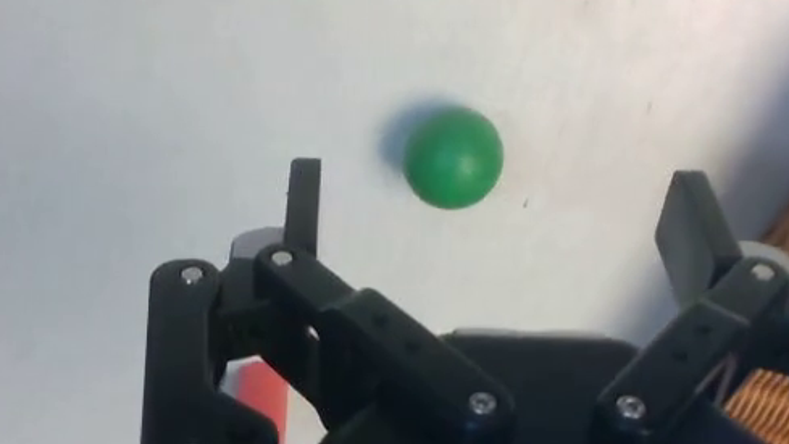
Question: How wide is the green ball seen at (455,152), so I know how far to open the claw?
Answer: Best guess: 4.2 cm.

